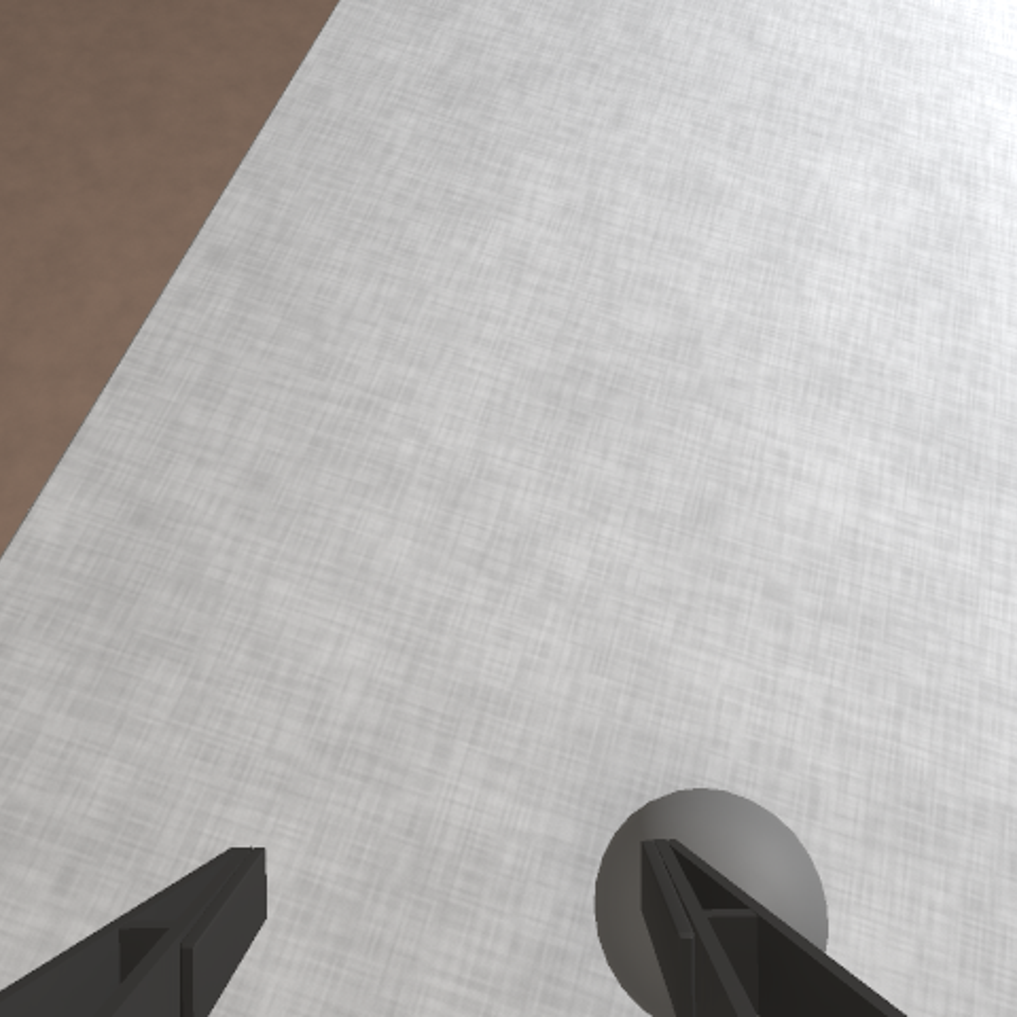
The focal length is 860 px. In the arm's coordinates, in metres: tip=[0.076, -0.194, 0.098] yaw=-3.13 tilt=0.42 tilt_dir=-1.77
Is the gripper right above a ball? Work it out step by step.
Ball: pixel (725, 846)
Spot straight below the gripper: (441, 882)
Gap right in the picture ≈ 0.075 m
Gap up in the picture ≈ 0.008 m
Picture right, in the arm's axes = (cos(yaw), sin(yaw)) = (cos(-3.13), sin(-3.13)) = (-1.000, -0.012)
Picture up, in the arm's axes = (-sin(yaw), cos(yaw)) = (0.012, -1.000)
Move = gap right × picture right + gap up × picture up = 0.075 × (-1.000, -0.012) + 0.008 × (0.012, -1.000) = (-0.075, -0.009) m
Target = tip + move = (0.076, -0.194) + (-0.075, -0.009) = (0.001, -0.203) m
Length of the move = √((-0.075)² + (-0.009)²) = 0.076 m
Lined up (within 0.02 m)? 0.076 ≥ 0.02, so no
